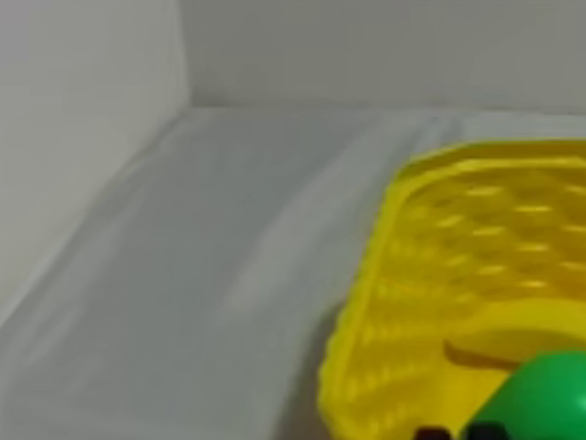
Operator: How far do you reckon the surface at (396, 185) is from the surface at (307, 365)?
Robot: distance from the surface at (396, 185) to the surface at (307, 365) is roughly 11.7 centimetres
Operator: Locate the green toy fruit with one point.
Robot: (567, 415)
Operator: What's the depth of the surface at (113, 359) in this frame?
Robot: From the viewpoint of this photo, the surface at (113, 359) is 45.8 centimetres away.
